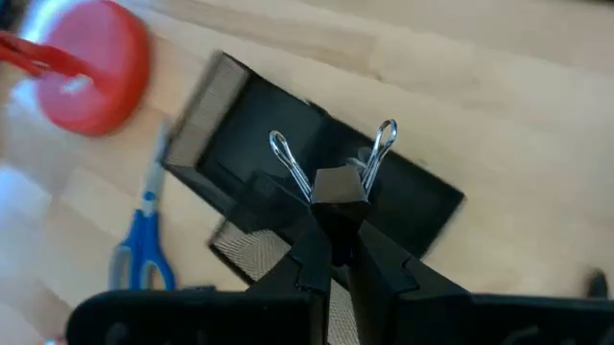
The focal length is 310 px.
**Question:** what is distance of the spot at pixel (x=274, y=46) to the camera
A. 17.3 centimetres B. 28.8 centimetres C. 47.9 centimetres
**Answer:** B. 28.8 centimetres

**Question:** Is the spot at pixel (x=372, y=25) out past 59 centimetres from the camera?
A. No B. Yes
**Answer:** A. No

**Question:** Is the distance from the camera to the spot at pixel (x=40, y=89) greater than the distance to the spot at pixel (x=311, y=302)?
A. Yes B. No
**Answer:** A. Yes

**Question:** Do you think the spot at pixel (x=388, y=260) or the spot at pixel (x=19, y=244) is closer to the camera?
A. the spot at pixel (x=388, y=260) B. the spot at pixel (x=19, y=244)
**Answer:** A. the spot at pixel (x=388, y=260)

